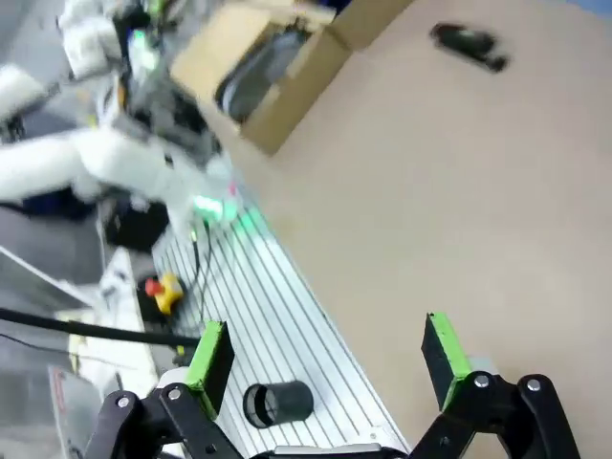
Q1. At what distance from the camera does the black stapler near 467,43 appear? Roughly is fine.
A1. 38 centimeters.

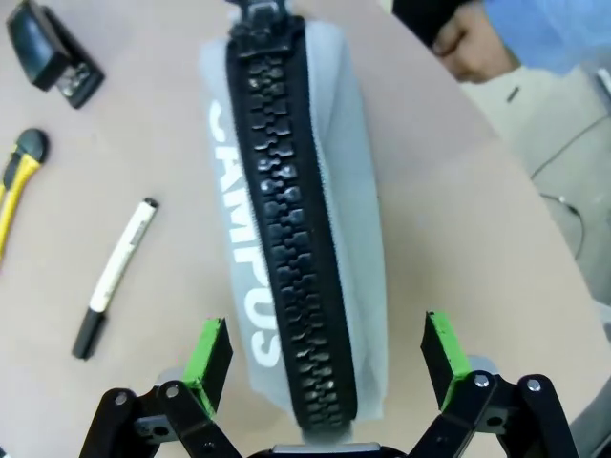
Q2. At what distance from the camera does the soft grey fabric zip pouch near 287,190 appear? Roughly is fine.
A2. 12 centimeters.

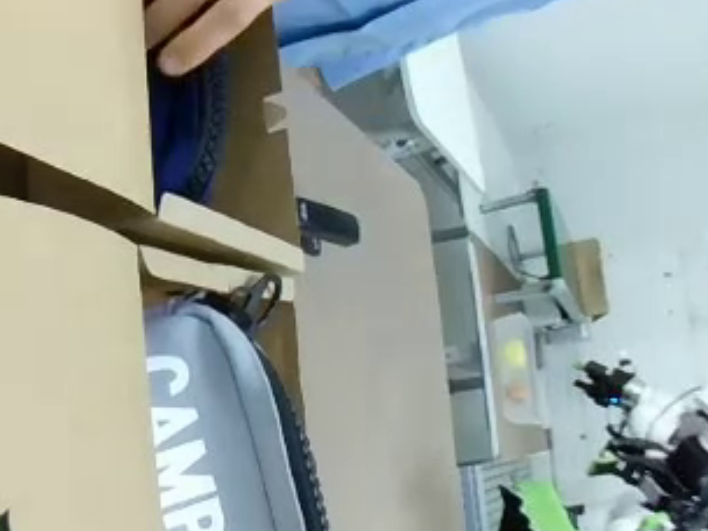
Q3. At what distance from the camera does the grey pouch near 229,525 appear? Roughly is fine.
A3. 39 centimeters.

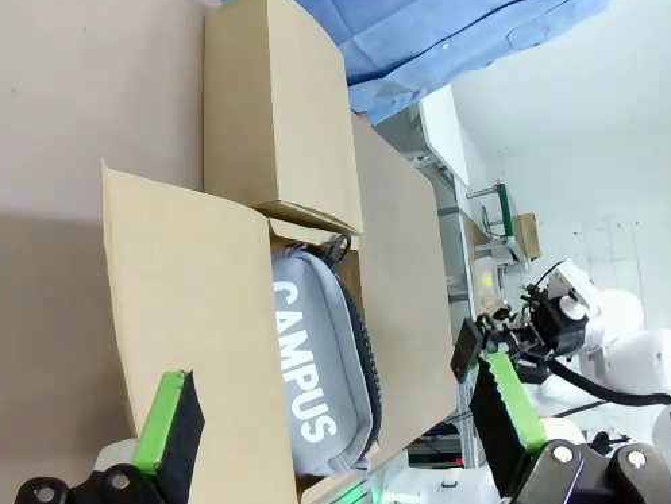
Q4. At what distance from the camera does the box near 172,310 appear? Roughly is fine.
A4. 24 centimeters.

